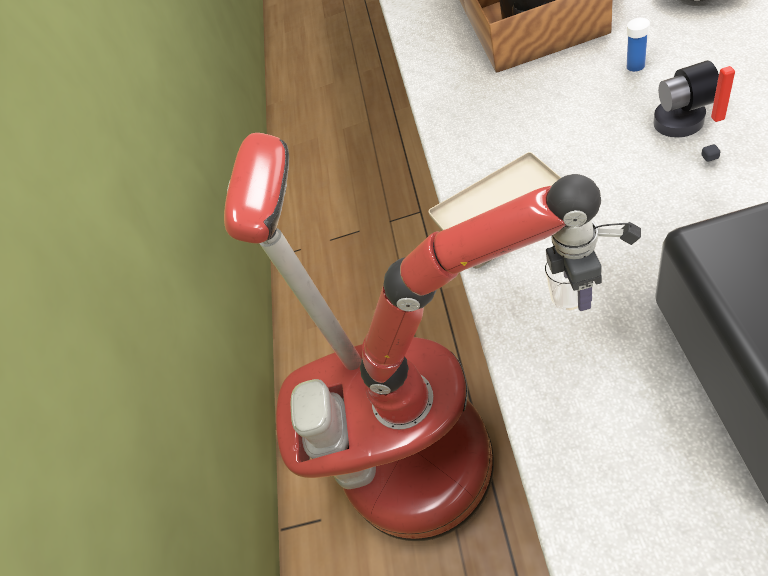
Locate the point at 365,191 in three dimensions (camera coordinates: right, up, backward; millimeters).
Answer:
(-87, 451, -2740)

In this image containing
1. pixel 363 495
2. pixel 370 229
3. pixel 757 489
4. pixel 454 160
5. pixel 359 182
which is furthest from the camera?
pixel 359 182

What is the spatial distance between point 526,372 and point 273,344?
56.05 inches

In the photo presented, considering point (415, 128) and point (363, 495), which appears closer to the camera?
point (363, 495)

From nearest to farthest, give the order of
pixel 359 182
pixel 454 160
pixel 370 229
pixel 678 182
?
1. pixel 678 182
2. pixel 454 160
3. pixel 370 229
4. pixel 359 182

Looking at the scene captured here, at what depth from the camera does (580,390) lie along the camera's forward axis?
108.9 cm

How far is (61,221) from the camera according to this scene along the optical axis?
4.224 ft

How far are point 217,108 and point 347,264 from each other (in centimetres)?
88.6

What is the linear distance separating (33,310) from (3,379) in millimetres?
164

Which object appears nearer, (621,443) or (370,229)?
(621,443)

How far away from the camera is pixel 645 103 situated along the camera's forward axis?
147.0 centimetres

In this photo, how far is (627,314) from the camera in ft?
3.776

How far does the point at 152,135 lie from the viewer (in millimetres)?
1849

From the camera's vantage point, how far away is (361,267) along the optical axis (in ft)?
8.110

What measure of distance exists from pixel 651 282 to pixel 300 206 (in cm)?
191.9

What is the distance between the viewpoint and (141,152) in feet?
5.723

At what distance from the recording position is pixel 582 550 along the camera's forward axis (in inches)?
36.85

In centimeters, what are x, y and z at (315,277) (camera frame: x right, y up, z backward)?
(-29.4, 4.5, -251.3)

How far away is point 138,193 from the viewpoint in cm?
165.5

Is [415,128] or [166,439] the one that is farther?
[415,128]

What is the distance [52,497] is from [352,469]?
27.22 inches

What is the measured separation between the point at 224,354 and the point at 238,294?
32.7 centimetres

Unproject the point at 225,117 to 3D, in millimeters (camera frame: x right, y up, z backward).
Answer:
(-708, 761, -2616)
